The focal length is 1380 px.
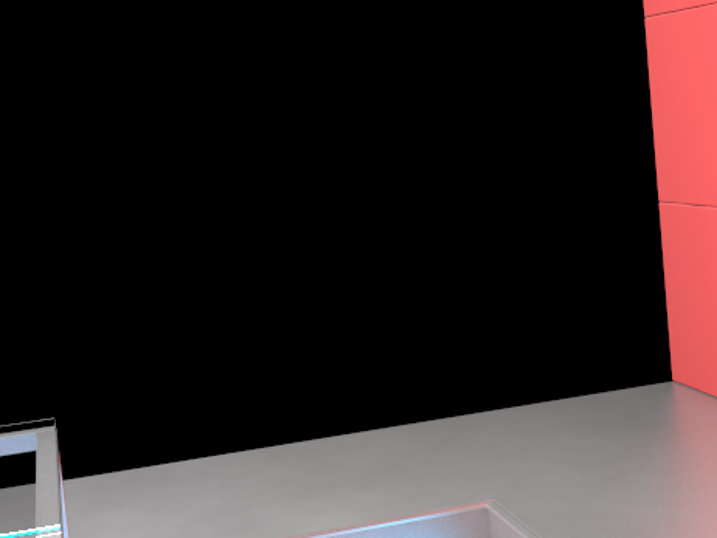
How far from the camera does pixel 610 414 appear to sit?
3.44 metres

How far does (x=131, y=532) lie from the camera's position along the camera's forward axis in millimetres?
2908

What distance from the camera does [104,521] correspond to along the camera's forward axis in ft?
9.88

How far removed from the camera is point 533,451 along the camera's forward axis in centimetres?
317

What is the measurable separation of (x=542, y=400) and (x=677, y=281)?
484mm

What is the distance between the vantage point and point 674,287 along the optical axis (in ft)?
12.0

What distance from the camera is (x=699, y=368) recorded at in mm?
3567

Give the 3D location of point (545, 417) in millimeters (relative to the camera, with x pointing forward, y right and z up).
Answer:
(3488, 477, -380)

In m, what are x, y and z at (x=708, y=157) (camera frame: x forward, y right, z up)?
(3.37, 0.87, 0.28)

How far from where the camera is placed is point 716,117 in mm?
3297

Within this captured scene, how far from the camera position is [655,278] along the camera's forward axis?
12.2ft

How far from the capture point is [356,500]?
9.67 feet

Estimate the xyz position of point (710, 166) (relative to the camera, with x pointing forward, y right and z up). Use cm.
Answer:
(336, 88, 26)
